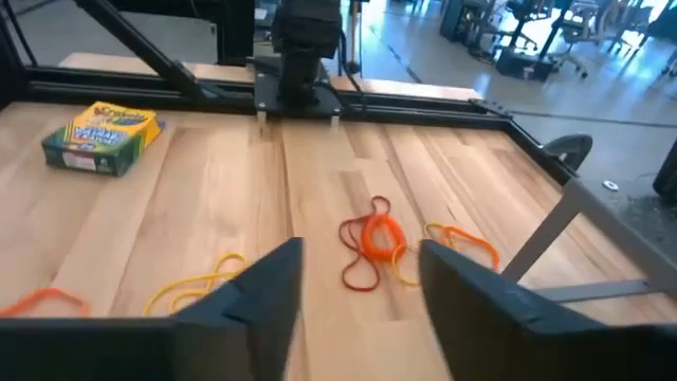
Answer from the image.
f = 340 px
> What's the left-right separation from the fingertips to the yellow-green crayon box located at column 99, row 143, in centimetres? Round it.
Left 26 cm
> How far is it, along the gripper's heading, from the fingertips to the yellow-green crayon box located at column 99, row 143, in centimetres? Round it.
25 cm
